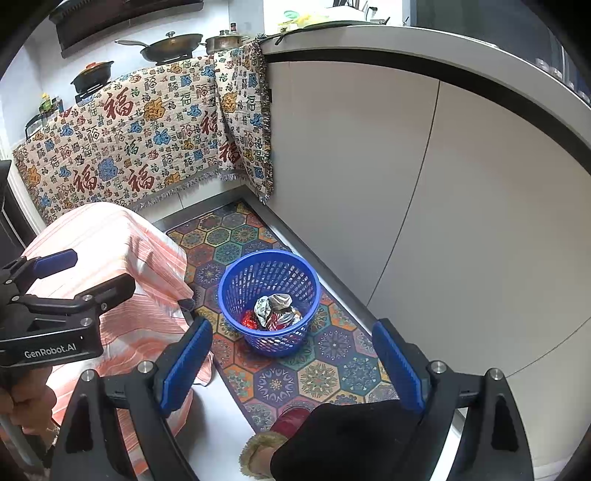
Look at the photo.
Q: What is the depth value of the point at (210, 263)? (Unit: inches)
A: About 39.6in
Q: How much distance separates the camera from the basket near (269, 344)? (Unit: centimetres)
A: About 63.7cm
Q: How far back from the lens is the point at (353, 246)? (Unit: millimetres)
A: About 790mm
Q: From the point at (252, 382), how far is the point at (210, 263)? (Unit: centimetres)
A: About 55.5cm
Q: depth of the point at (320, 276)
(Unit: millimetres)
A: About 992mm
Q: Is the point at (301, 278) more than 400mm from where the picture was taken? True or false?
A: True
